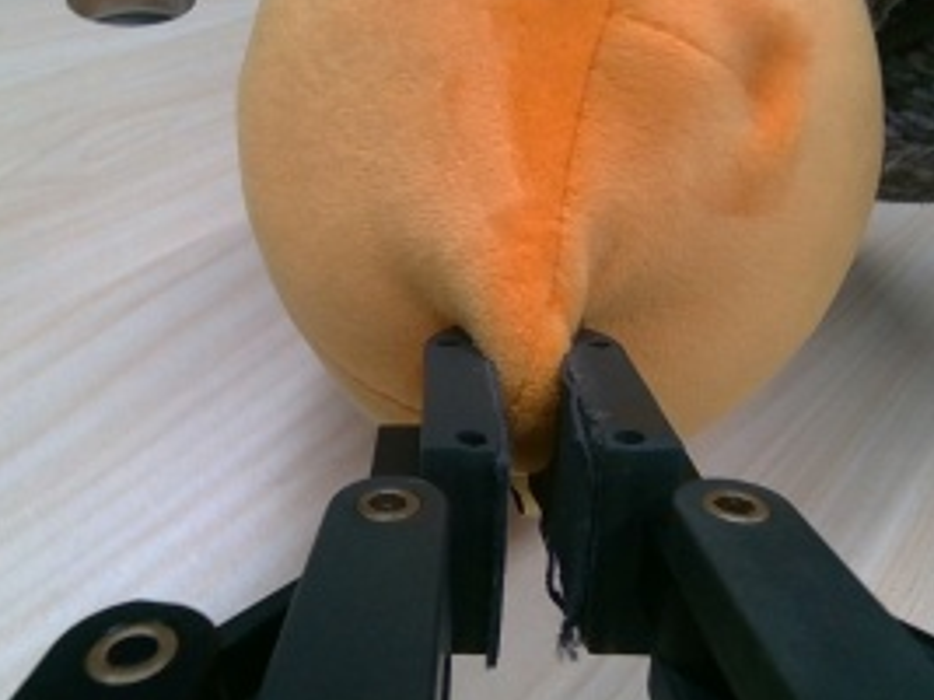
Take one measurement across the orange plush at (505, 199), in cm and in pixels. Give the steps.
Actual span ≈ 10.0 cm
Endpoints: (246, 199), (872, 199)
Apparent span = 872 - 246 = 626 px
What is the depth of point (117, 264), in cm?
20.7
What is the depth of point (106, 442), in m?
0.17
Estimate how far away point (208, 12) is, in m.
0.31
